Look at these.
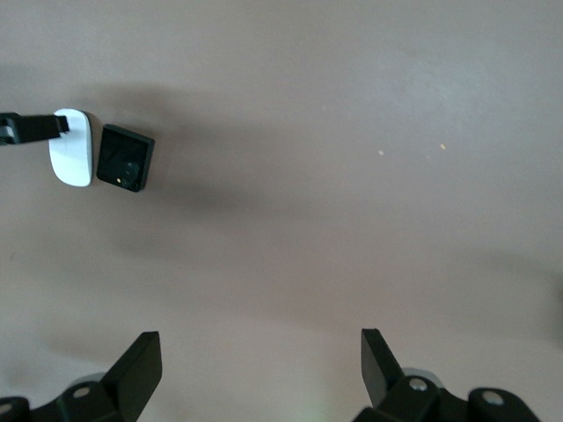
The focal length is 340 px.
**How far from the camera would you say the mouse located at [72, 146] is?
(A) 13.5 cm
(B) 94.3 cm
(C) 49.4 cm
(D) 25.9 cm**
(C) 49.4 cm

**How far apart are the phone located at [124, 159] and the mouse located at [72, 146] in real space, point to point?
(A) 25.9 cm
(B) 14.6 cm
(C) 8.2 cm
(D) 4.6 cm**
(C) 8.2 cm

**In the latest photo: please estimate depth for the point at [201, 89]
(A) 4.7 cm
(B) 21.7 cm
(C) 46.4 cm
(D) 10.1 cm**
(C) 46.4 cm

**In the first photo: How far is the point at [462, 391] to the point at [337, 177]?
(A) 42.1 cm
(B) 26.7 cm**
(A) 42.1 cm

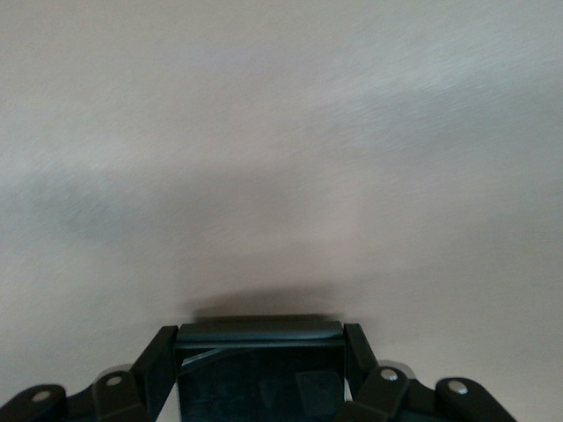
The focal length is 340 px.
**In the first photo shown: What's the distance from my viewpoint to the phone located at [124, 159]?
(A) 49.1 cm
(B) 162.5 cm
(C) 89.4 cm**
(A) 49.1 cm

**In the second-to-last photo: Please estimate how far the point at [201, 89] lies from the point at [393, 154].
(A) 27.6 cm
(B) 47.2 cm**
(A) 27.6 cm

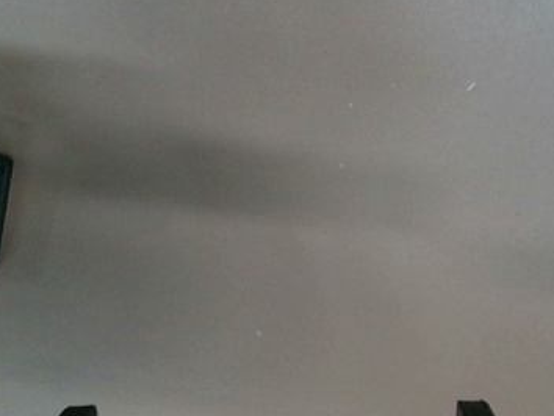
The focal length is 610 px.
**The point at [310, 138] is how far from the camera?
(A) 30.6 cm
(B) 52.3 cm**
(A) 30.6 cm

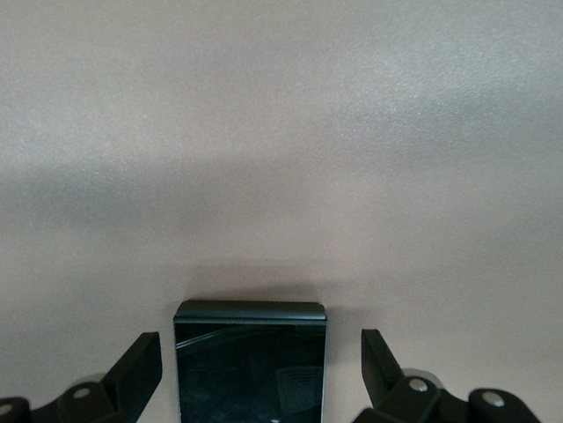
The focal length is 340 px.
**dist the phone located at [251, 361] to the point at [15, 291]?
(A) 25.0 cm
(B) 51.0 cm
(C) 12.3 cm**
(C) 12.3 cm

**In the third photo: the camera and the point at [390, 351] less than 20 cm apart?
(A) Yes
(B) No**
(B) No

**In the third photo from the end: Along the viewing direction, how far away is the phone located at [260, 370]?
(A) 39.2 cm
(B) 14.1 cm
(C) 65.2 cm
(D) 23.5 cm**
(B) 14.1 cm

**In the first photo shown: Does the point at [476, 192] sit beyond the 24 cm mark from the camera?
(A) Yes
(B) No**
(A) Yes

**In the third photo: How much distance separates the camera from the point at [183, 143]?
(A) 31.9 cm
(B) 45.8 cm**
(A) 31.9 cm

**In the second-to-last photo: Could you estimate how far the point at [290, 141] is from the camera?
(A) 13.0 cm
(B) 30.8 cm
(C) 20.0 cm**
(B) 30.8 cm

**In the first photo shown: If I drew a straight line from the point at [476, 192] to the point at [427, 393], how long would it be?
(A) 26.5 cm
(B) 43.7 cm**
(B) 43.7 cm

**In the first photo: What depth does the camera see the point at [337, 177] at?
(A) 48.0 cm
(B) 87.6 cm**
(A) 48.0 cm

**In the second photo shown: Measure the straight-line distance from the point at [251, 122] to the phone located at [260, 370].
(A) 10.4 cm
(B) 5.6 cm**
(A) 10.4 cm

